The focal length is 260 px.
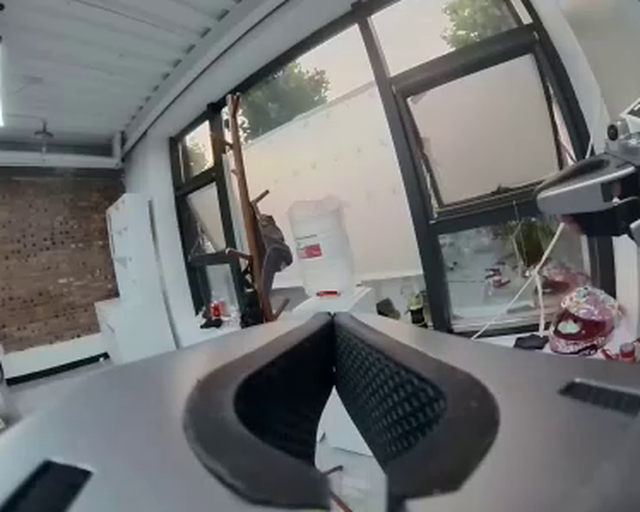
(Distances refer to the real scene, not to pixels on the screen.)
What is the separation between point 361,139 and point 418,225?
0.659m

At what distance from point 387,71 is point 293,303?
6.312 feet

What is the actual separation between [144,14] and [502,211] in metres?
2.681

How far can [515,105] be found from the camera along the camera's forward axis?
3.336ft

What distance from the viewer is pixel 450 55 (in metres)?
1.026

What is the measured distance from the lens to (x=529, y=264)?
4.106 ft

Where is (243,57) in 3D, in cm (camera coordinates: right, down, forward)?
(-64.3, -153.8, 161.5)

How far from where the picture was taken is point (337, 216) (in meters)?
1.179

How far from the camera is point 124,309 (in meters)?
2.519

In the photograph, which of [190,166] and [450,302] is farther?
[190,166]

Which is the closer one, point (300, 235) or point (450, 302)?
point (300, 235)

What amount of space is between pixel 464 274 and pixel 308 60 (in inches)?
73.32

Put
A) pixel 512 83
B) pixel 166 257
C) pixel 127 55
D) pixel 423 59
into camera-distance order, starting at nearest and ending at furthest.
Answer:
pixel 512 83
pixel 423 59
pixel 127 55
pixel 166 257

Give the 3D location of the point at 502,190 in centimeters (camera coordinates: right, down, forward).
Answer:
(101.5, -31.5, 121.3)

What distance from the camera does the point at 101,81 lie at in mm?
1690

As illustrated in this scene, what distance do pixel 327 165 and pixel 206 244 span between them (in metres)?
1.875

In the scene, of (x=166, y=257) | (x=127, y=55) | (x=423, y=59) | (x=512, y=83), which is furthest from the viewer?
(x=166, y=257)

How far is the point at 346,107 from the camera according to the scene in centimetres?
150.7

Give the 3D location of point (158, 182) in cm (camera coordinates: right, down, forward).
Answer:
(-193.2, -78.1, 271.6)

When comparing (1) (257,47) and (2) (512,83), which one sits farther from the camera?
(1) (257,47)

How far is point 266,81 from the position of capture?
1838 mm

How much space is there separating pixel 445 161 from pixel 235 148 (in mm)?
1166

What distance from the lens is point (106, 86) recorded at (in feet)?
5.868
